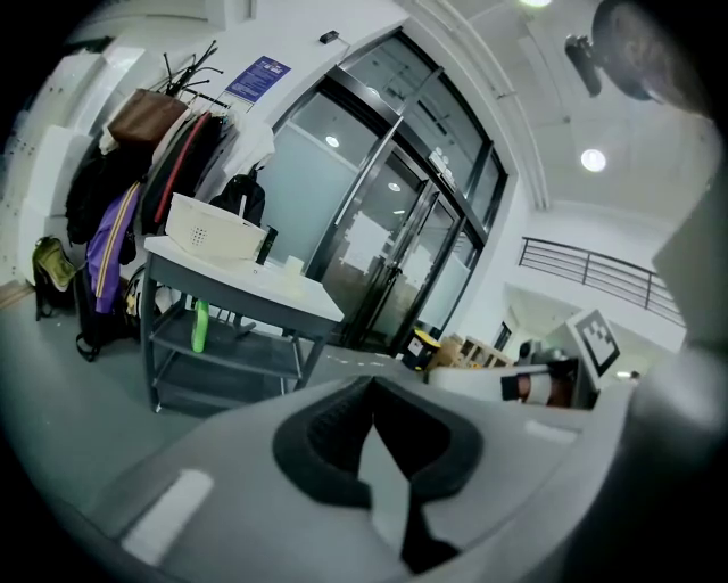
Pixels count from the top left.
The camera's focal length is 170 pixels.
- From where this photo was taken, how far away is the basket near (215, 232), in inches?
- About 17.0 in.
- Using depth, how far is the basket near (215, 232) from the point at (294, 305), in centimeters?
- roughly 36.0 cm
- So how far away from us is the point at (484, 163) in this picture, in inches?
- It's roughly 91.5 in from the lens.
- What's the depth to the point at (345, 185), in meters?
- About 1.577 m from the camera.
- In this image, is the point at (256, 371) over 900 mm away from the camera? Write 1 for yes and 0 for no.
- 0
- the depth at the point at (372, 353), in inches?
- Somewhere near 92.4 in.
